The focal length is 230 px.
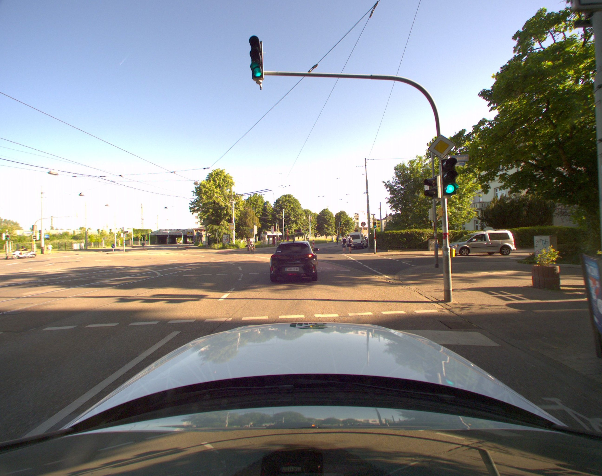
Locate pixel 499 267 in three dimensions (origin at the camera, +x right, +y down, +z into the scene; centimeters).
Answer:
(871, 136, 1009)

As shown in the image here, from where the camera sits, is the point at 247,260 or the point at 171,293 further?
the point at 247,260

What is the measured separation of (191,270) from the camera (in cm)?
1159

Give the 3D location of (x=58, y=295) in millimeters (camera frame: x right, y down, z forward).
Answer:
(-7158, 1698, 6545)

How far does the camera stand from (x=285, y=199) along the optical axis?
2329 inches

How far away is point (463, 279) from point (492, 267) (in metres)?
3.77

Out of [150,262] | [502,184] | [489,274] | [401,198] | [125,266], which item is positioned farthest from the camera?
[401,198]

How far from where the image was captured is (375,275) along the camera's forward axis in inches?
353

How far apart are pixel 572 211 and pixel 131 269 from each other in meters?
22.7

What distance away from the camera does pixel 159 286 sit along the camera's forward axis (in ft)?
24.4

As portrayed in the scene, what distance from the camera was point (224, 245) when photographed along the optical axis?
40.3 m

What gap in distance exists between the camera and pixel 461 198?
23188 mm

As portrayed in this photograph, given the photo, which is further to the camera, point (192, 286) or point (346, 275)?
point (346, 275)

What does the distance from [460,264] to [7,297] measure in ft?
57.5

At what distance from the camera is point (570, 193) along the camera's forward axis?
372 inches

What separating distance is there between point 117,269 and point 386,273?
1436 cm

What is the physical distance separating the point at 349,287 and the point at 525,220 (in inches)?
1194

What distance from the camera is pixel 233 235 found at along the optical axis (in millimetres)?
40000

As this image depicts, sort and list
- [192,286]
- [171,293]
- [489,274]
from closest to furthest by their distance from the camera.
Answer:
[171,293] < [192,286] < [489,274]

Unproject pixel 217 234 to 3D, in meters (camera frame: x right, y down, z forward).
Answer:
(-15.72, -0.33, 40.44)

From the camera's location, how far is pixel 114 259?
19.5m

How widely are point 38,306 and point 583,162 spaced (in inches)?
698

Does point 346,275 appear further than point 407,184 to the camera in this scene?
No
